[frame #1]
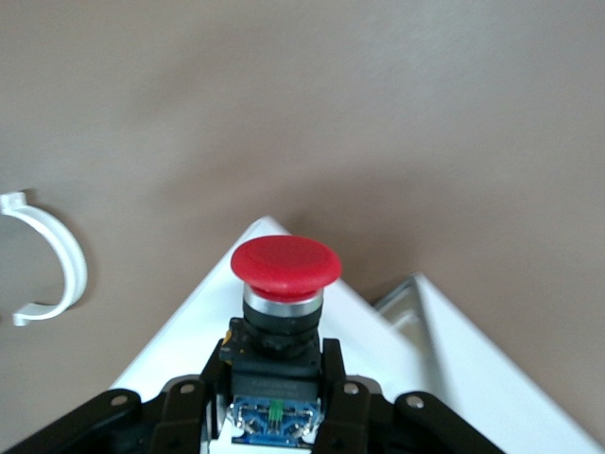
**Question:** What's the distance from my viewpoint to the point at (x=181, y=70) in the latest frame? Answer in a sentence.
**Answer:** I'd estimate 39.4 centimetres.

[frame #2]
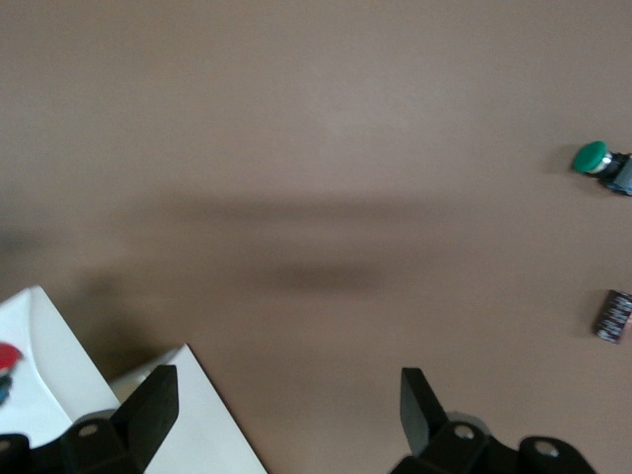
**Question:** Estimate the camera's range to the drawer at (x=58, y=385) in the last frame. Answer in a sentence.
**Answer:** The depth is 38.4 centimetres.

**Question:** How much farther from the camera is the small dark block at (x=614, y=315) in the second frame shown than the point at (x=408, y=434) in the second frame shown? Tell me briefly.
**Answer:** 33.4 centimetres more distance.

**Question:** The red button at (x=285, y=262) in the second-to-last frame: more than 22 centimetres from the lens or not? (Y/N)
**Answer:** N

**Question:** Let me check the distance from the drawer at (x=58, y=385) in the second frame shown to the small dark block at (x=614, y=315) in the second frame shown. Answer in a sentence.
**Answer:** That's roughly 64.0 centimetres.

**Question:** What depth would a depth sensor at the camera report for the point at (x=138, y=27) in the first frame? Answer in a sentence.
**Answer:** The depth is 38.8 centimetres.

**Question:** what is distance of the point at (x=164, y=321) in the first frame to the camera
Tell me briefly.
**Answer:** 50.2 centimetres or so.

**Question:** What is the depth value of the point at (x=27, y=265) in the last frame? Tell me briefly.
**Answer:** Approximately 56.4 centimetres.

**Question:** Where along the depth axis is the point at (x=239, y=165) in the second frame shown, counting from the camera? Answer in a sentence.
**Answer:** The depth is 49.8 centimetres.

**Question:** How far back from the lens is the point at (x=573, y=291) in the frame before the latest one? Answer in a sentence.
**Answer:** I'd say 38.9 centimetres.

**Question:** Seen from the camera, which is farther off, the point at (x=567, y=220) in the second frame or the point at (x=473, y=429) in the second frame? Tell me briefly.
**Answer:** Probably the point at (x=567, y=220) in the second frame.

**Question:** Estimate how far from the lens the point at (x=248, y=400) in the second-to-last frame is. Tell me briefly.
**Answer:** Somewhere near 13.5 centimetres.

